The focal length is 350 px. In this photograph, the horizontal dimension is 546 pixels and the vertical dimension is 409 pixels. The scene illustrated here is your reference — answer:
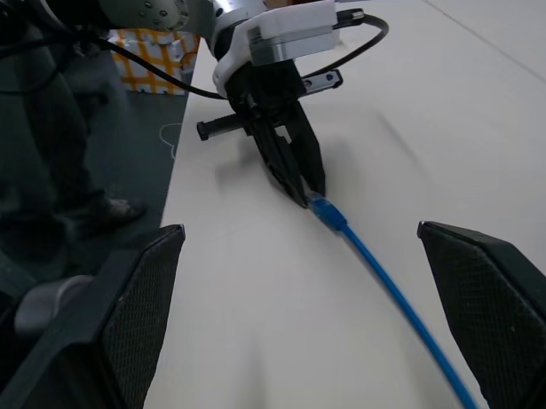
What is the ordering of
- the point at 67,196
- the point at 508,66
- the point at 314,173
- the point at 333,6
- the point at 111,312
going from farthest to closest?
the point at 67,196
the point at 508,66
the point at 314,173
the point at 333,6
the point at 111,312

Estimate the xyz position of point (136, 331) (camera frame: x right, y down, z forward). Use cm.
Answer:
(-2.7, 2.5, 6.7)

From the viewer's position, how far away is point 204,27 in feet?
0.940

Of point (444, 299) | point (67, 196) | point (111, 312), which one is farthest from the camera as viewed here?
point (67, 196)

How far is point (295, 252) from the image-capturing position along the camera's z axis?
9.12 inches

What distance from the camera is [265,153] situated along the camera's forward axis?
0.270 metres

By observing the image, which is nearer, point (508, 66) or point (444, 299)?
point (444, 299)

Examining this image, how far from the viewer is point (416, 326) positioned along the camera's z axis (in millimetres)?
191

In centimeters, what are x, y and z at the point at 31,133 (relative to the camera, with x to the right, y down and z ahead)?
(-56.2, -16.6, 79.0)

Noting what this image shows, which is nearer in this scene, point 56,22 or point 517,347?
point 517,347

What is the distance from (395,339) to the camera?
0.620 feet

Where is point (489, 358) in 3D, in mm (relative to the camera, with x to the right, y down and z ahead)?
(44, 32, 71)

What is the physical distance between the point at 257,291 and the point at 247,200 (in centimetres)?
7.9

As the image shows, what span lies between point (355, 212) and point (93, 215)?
941 millimetres

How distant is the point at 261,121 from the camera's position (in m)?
0.258

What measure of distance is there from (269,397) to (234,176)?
169 millimetres

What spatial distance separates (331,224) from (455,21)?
0.490 m

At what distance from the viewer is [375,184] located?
0.275m

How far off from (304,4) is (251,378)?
196 mm

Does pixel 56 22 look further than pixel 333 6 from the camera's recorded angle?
Yes

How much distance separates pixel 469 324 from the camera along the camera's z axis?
7.9 centimetres

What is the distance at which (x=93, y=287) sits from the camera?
6.5 centimetres

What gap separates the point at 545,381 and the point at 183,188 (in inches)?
9.95
